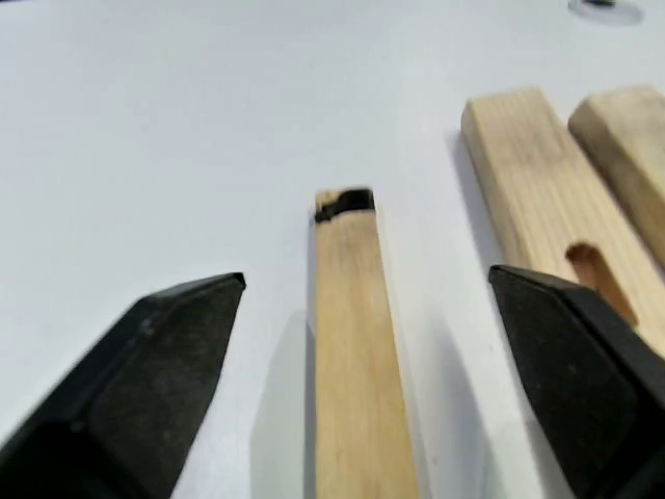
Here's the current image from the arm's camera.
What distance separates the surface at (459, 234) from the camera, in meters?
0.142 meters
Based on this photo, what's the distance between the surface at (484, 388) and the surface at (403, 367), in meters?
0.028 meters
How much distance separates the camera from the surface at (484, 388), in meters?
0.108 meters
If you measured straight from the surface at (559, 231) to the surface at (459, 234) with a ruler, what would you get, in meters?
0.037 meters
